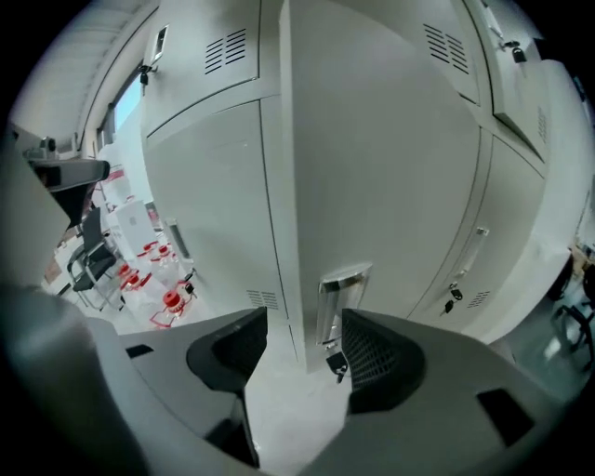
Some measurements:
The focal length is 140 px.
Which is nearer to the camera, would you say: the point at (x=218, y=191) or the locker door located at (x=373, y=185)?
It's the locker door located at (x=373, y=185).
Which of the point at (x=280, y=156) and the point at (x=196, y=307) is at the front, depth-wise?
The point at (x=280, y=156) is the nearer one.
How much greater is the camera distance to the point at (x=249, y=235) than to the point at (x=416, y=162)?
9.3 cm, approximately.
